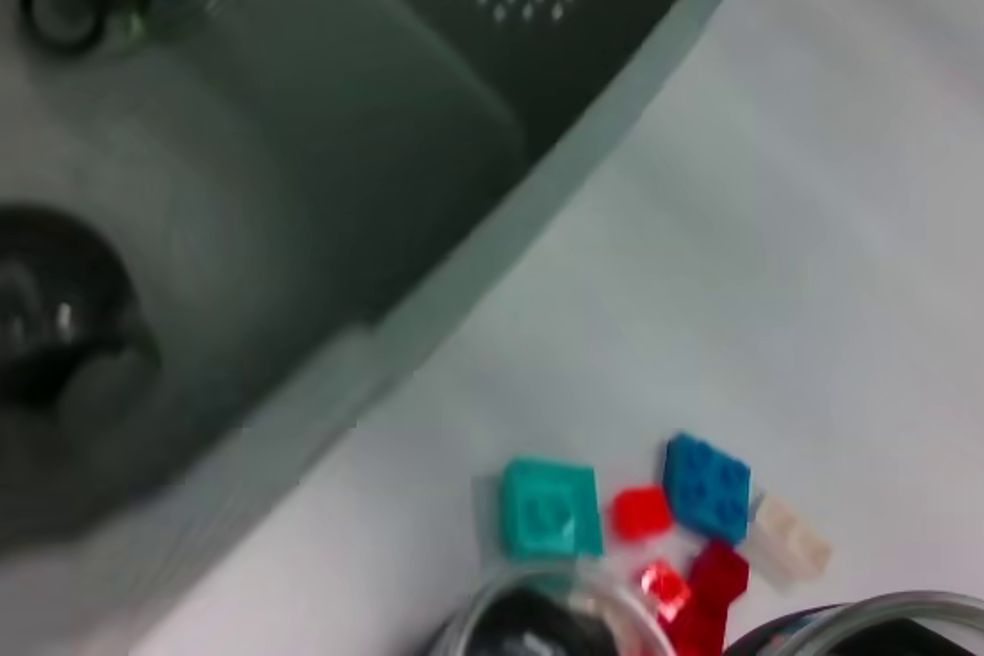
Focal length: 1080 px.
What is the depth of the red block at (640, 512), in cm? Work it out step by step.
Actual size ≈ 2.0 cm
Endpoints: (613, 520), (667, 505)
Size in pixels = √((667 − 613)² + (520 − 505)²) = 56 px
Depth = focal length × actual size / size in pixels = 1080 × 2.0 / 56 = 38.6 cm
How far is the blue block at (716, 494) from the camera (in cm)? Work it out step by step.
Actual size ≈ 3.4 cm
Endpoints: (663, 470), (748, 508)
Size in pixels = √((748 − 663)² + (508 − 470)²) = 93 px
Depth = focal length × actual size / size in pixels = 1080 × 3.4 / 93 = 39.5 cm
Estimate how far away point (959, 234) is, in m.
0.56
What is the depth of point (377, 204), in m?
0.41
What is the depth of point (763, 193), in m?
0.52
